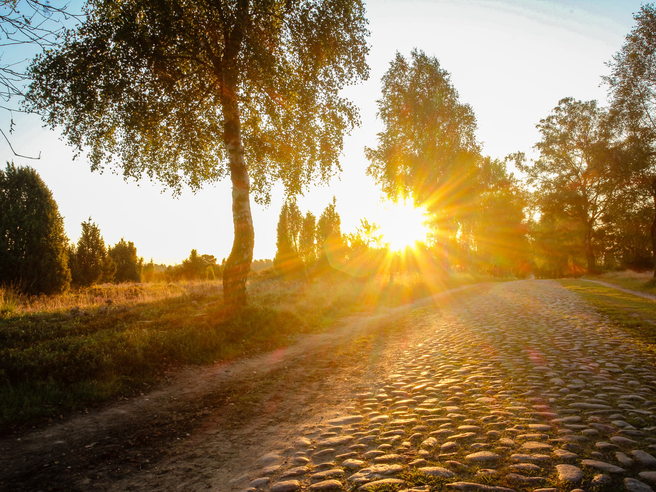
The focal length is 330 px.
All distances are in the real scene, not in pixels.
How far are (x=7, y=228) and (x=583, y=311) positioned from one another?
25.5 m

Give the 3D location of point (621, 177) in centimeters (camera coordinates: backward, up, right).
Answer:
(-1626, 345, 1479)

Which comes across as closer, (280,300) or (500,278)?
(280,300)

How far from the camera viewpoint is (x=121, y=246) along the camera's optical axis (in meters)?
34.9

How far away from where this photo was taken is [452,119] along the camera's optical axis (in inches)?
1016

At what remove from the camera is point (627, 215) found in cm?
1792

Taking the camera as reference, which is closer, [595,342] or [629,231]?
[595,342]

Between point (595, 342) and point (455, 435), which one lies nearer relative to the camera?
point (455, 435)

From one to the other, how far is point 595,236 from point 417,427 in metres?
41.0

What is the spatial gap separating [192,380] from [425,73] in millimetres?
26632

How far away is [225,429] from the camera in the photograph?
408cm

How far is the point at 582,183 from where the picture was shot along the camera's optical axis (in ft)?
93.8

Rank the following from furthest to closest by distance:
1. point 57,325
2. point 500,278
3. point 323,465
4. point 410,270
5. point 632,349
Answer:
point 500,278 > point 410,270 > point 57,325 > point 632,349 > point 323,465

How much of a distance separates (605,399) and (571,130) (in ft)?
110

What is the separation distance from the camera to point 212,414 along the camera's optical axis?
15.1 ft

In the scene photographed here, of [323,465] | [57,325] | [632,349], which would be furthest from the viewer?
[57,325]

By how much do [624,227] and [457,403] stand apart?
103 feet

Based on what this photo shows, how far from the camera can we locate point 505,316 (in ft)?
36.0

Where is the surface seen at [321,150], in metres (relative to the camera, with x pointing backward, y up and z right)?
(-12.60, 3.64, -0.24)

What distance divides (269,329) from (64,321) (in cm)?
554

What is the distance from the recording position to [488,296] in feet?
59.4

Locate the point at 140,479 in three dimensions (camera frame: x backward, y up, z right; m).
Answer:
(-3.06, -2.14, -1.71)

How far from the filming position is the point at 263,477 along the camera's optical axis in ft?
9.26
